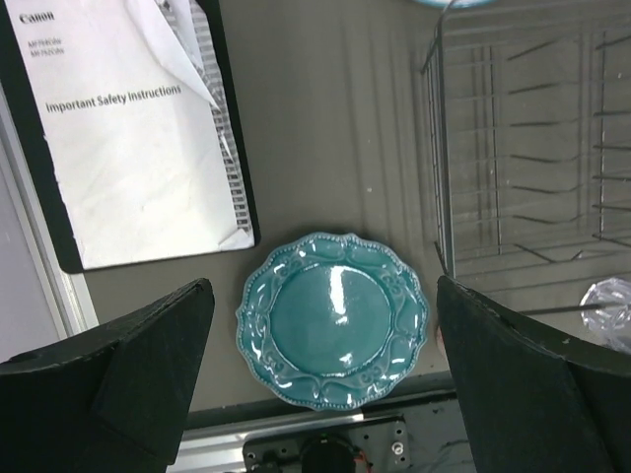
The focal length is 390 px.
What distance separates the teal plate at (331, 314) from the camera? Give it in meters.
0.423 m
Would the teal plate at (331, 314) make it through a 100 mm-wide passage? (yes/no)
No
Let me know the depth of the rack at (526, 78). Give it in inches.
15.1 in
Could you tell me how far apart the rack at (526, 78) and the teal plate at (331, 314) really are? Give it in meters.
0.315 m
